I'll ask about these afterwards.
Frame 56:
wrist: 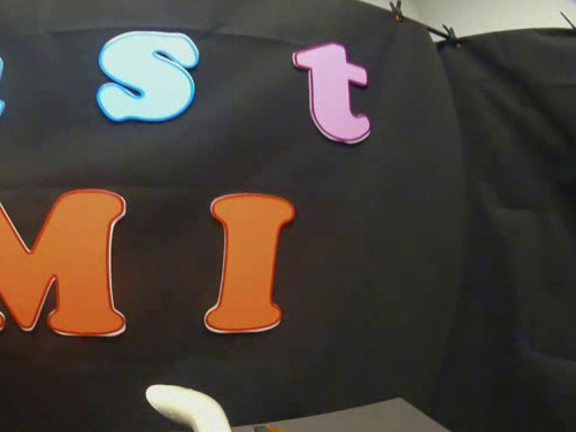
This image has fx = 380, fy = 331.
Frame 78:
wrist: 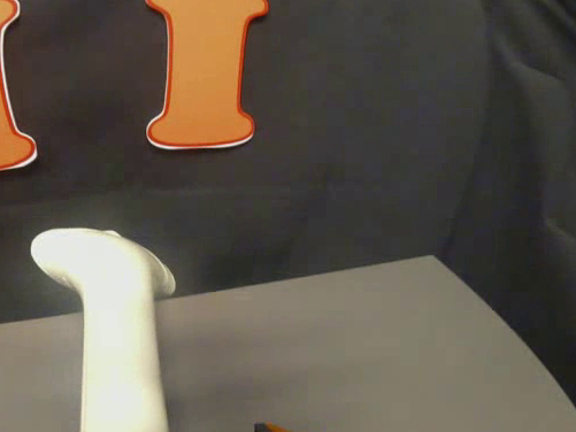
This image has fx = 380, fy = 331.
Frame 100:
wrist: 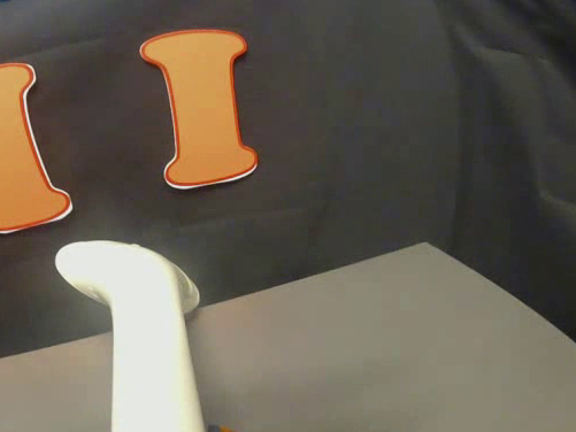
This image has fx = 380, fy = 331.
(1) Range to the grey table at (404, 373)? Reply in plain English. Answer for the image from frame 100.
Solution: Along the camera's viewing axis, the grey table at (404, 373) is 25.5 cm out.
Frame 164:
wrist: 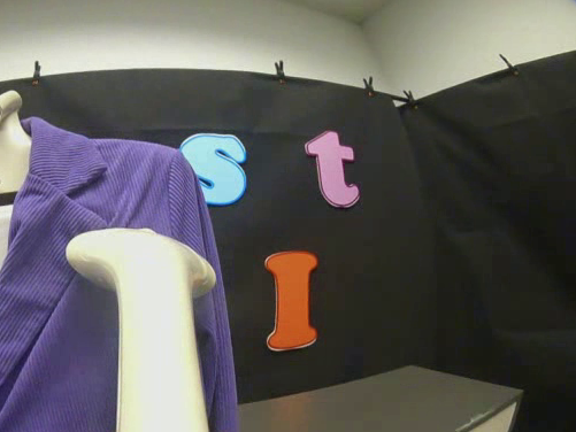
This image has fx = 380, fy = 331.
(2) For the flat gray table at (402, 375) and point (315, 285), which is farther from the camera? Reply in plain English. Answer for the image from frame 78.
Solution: Between the flat gray table at (402, 375) and point (315, 285), the more distant from the lens is point (315, 285).
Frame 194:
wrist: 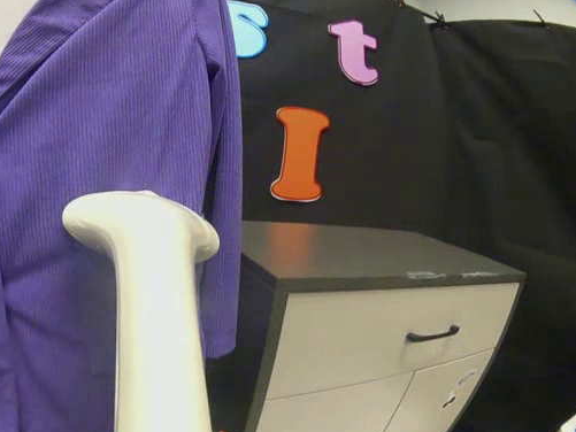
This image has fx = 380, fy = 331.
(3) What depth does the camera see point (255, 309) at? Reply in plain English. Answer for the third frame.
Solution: Point (255, 309) is at a depth of 33.3 cm.
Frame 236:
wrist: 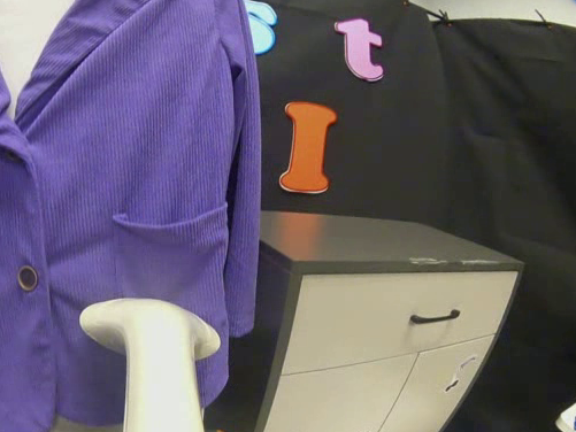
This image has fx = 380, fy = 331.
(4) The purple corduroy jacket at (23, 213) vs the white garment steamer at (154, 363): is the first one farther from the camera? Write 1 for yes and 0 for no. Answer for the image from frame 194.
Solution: 1
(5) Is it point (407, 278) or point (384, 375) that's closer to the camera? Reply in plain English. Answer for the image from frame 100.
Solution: Comparing point (407, 278) and point (384, 375), the smaller distance from the camera belongs to point (384, 375).
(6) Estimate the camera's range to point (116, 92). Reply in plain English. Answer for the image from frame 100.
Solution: The distance between the lens and point (116, 92) is 54.5 cm.
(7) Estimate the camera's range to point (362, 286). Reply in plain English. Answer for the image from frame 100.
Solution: The camera sees point (362, 286) at a depth of 37.9 cm.
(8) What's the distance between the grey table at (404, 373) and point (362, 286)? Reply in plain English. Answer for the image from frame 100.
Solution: Going straight from the grey table at (404, 373) to point (362, 286) covers 13.4 cm.
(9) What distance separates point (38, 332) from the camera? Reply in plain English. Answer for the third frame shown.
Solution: The scene depth at point (38, 332) is 58.3 cm.
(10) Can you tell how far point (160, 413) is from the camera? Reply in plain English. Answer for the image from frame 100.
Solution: The depth of point (160, 413) is 10.0 cm.
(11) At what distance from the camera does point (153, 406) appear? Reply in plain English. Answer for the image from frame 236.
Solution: From the lens, point (153, 406) is about 10.4 cm away.
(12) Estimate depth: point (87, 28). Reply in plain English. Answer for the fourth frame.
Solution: The camera sees point (87, 28) at a depth of 118.9 cm.
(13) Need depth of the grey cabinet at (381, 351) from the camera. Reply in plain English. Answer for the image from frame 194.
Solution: The grey cabinet at (381, 351) sits 46.5 cm from the camera.
